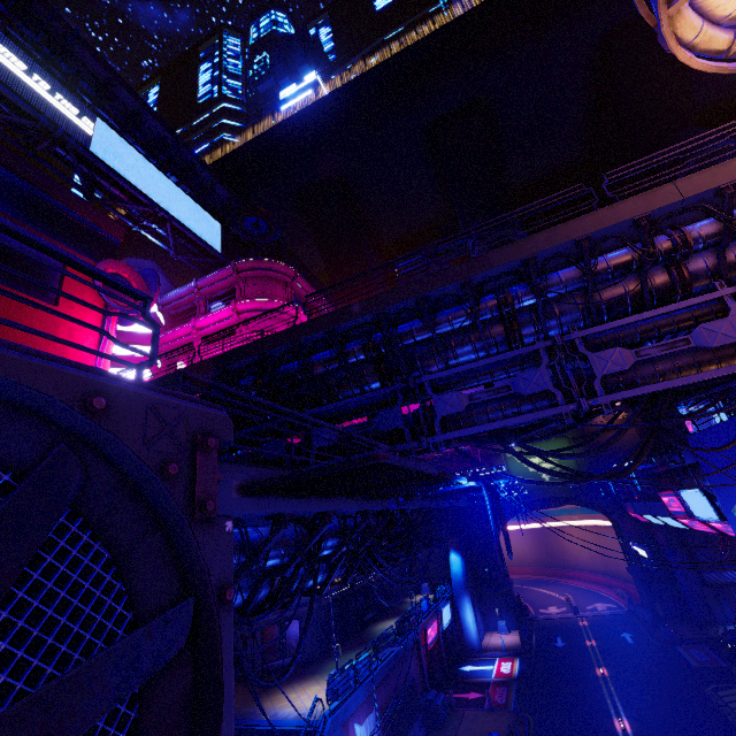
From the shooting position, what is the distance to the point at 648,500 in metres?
29.7

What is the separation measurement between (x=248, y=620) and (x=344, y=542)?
8.89ft

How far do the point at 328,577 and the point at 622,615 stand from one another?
43.2 metres

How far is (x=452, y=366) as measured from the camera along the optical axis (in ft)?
45.4

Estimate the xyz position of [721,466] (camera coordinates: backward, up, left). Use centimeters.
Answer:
(-1584, -423, -1522)

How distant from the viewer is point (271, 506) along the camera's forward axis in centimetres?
573

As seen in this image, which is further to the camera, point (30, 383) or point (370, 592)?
point (370, 592)

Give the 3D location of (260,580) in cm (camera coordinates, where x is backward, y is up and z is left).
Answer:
(-749, -432, 219)

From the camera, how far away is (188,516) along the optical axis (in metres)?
2.68

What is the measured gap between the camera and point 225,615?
8.95ft

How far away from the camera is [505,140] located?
62.3 metres

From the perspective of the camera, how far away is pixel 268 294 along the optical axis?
34938 mm

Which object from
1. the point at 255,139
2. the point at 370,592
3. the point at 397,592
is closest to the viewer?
the point at 370,592

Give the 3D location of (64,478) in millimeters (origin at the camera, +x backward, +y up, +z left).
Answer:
(-2297, -693, 1891)

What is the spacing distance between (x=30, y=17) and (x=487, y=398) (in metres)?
36.2

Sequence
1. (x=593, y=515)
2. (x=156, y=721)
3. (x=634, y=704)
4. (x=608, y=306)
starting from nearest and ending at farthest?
(x=156, y=721) → (x=608, y=306) → (x=634, y=704) → (x=593, y=515)

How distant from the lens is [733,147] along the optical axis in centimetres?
4259

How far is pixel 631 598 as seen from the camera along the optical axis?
140 ft

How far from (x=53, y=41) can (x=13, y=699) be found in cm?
4054

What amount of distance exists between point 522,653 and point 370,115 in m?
70.2

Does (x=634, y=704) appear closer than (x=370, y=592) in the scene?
Yes

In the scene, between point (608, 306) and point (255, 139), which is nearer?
point (608, 306)

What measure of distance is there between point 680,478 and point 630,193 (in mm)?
63497
